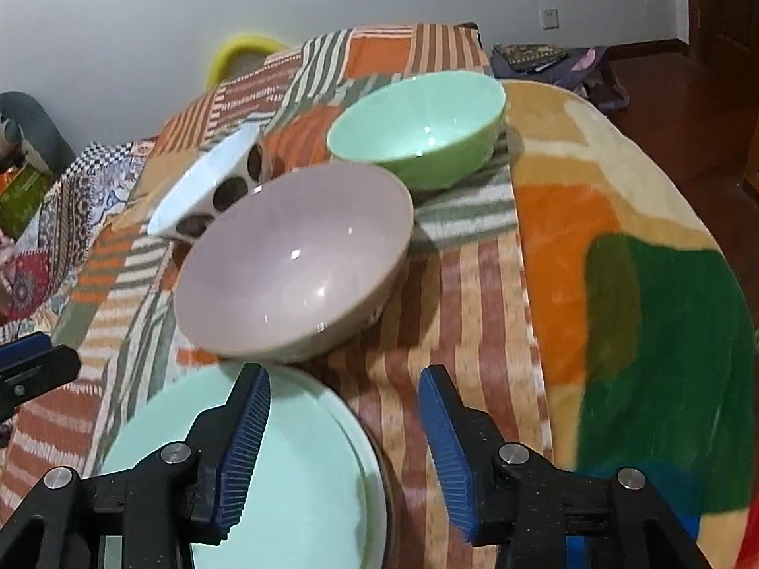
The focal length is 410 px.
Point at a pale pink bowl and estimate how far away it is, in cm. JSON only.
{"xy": [299, 267], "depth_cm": 28.5}
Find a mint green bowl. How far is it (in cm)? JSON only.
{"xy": [431, 130], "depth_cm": 33.4}
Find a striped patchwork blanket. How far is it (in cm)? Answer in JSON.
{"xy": [636, 314], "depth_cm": 18.3}
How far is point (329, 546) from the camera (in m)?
0.16
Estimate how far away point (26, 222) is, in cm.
126.7
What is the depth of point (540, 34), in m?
1.38
